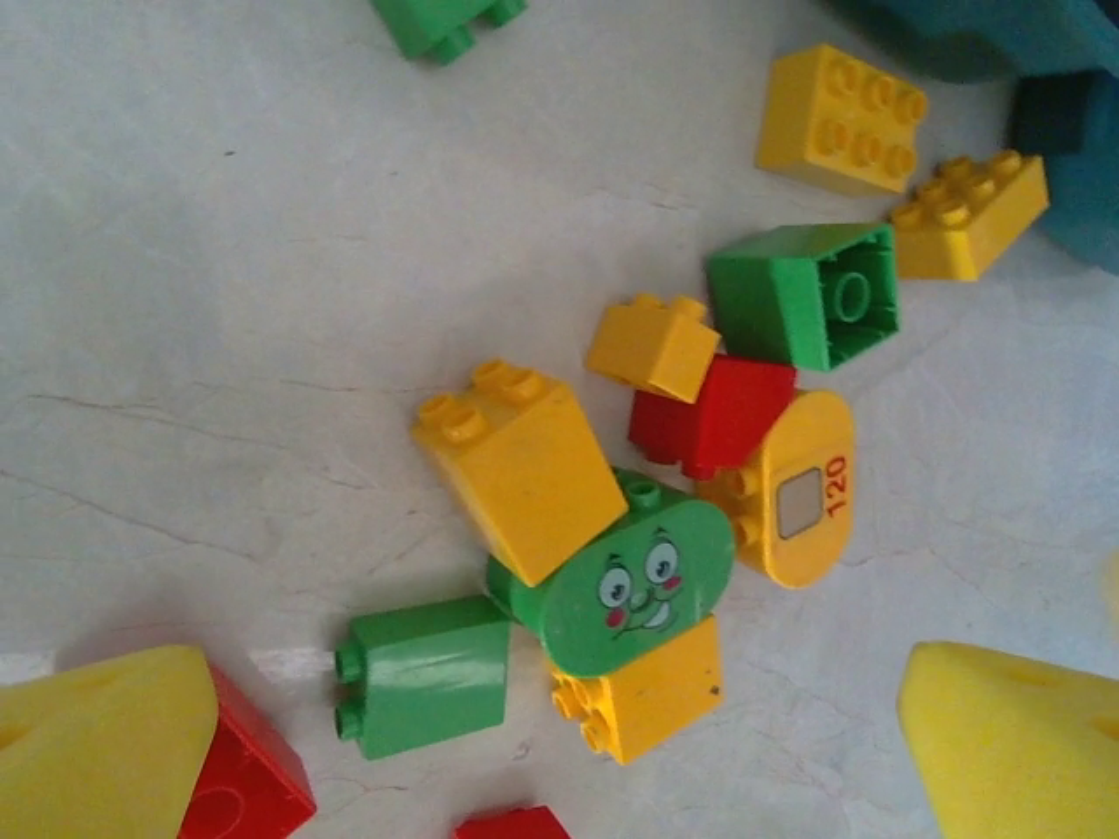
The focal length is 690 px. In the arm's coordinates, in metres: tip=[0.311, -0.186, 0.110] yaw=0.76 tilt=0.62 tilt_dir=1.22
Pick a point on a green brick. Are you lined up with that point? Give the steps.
Green brick: pixel (651, 577)
Spot straight below the gripper: (354, 506)
Offset right in the image ≈ 0.066 m
Offset up in the image ≈ -0.022 m
Image right, in the arm's axes = (cos(yaw), sin(yaw)) = (cos(0.76), sin(0.76)) = (0.725, 0.689)
Image up, in the arm's axes = (-sin(yaw), cos(yaw)) = (-0.689, 0.725)
Move = offset right × image right + offset up × image up = 0.066 × (0.725, 0.689) + (-0.022) × (-0.689, 0.725) = (0.063, 0.030) m
New position = tip + move = (0.311, -0.186) + (0.063, 0.030) = (0.374, -0.156) m
Length of the move = √(0.063² + 0.030²) = 0.070 m
Lined up (within 0.02 m)? 0.070 ≥ 0.02, so no
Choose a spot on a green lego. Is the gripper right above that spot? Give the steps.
Green lego: pixel (801, 292)
Spot straight below the gripper: (354, 506)
Offset right in the image ≈ 0.106 m
Offset up in the image ≈ 0.050 m
Image right, in the arm's axes = (cos(yaw), sin(yaw)) = (cos(0.76), sin(0.76)) = (0.725, 0.689)
Image up, in the arm's axes = (-sin(yaw), cos(yaw)) = (-0.689, 0.725)
Move = offset right × image right + offset up × image up = 0.106 × (0.725, 0.689) + 0.050 × (-0.689, 0.725) = (0.042, 0.109) m
New position = tip + move = (0.311, -0.186) + (0.042, 0.109) = (0.353, -0.077) m
Length of the move = √(0.042² + 0.109²) = 0.117 m
Lined up (within 0.02 m)? 0.117 ≥ 0.02, so no
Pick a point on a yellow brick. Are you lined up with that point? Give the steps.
Yellow brick: pixel (841, 121)
Spot straight below the gripper: (354, 506)
Offset right in the image ≈ 0.135 m
Offset up in the image ≈ 0.098 m
Image right, in the arm's axes = (cos(yaw), sin(yaw)) = (cos(0.76), sin(0.76)) = (0.725, 0.689)
Image up, in the arm's axes = (-sin(yaw), cos(yaw)) = (-0.689, 0.725)
Move = offset right × image right + offset up × image up = 0.135 × (0.725, 0.689) + 0.098 × (-0.689, 0.725) = (0.030, 0.164) m
New position = tip + move = (0.311, -0.186) + (0.030, 0.164) = (0.341, -0.022) m
Length of the move = √(0.030² + 0.164²) = 0.167 m
Lined up (within 0.02 m)? 0.167 ≥ 0.02, so no
